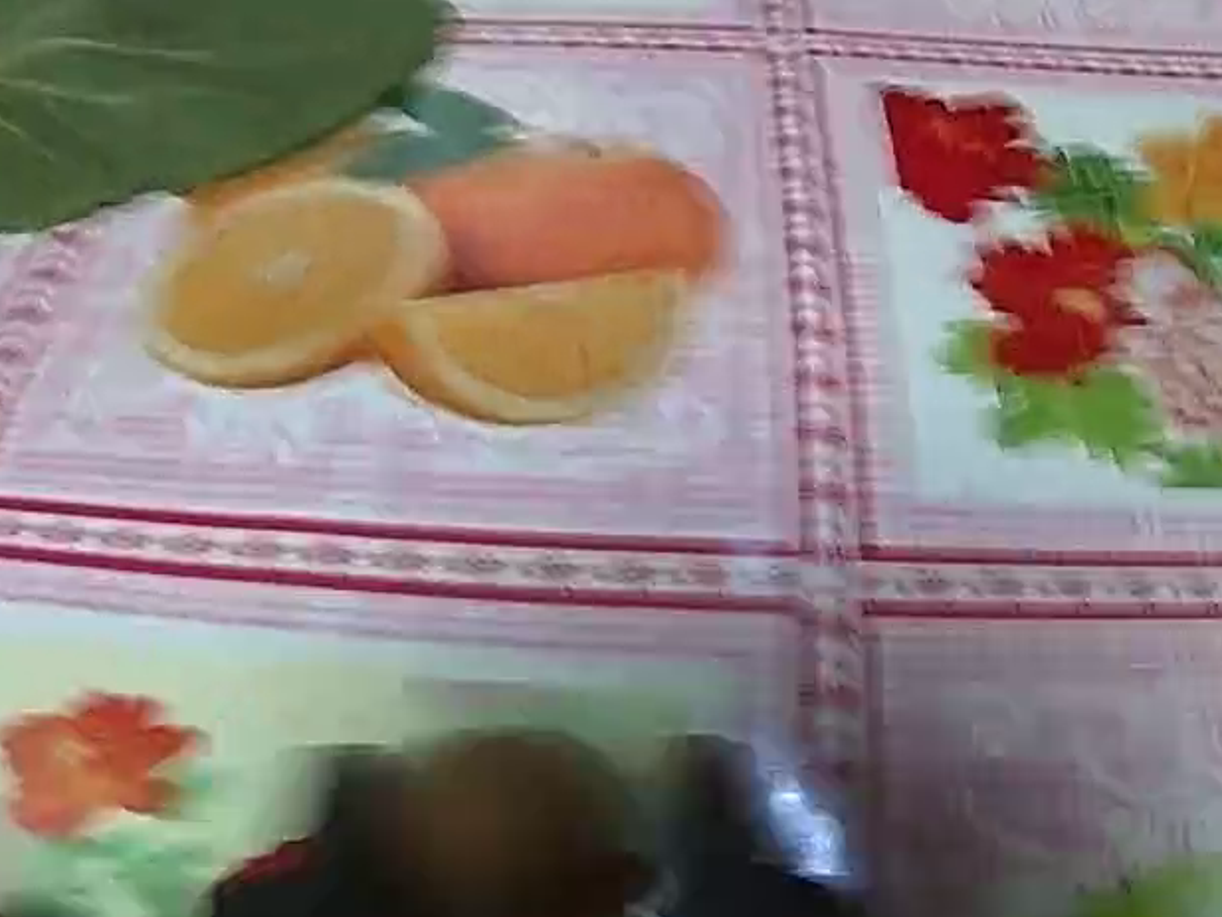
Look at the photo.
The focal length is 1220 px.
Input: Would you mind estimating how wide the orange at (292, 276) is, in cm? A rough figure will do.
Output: It's about 5 centimeters across.
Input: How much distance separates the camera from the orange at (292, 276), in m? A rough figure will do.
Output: 0.18 meters, roughly.
